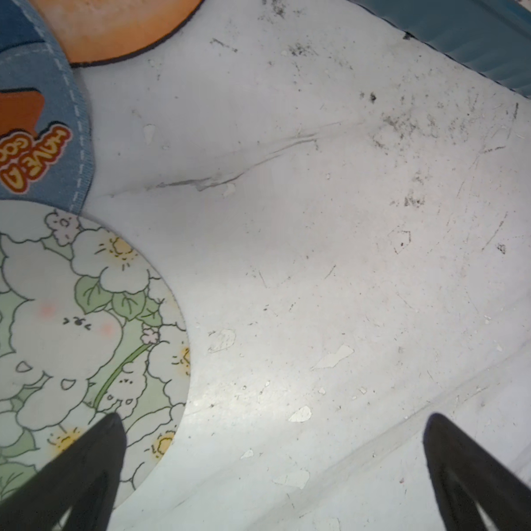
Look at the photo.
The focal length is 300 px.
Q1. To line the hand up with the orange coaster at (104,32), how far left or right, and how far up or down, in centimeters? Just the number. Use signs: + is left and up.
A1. 9.4, 11.9

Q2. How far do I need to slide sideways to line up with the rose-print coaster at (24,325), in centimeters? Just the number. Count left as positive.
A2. 13.4

